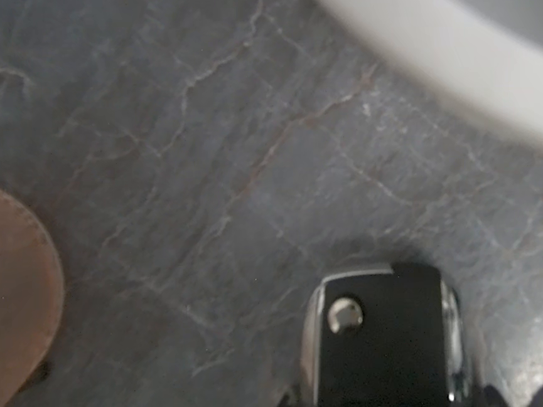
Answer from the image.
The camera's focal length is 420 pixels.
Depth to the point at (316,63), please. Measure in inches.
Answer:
Roughly 3.8 in
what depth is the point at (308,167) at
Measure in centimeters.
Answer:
Roughly 9.8 cm
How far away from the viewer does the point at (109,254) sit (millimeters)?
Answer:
Roughly 113 mm
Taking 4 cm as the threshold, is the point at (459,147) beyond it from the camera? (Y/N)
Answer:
Y
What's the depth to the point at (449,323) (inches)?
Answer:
Roughly 3.1 in
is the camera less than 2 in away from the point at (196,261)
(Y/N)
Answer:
N
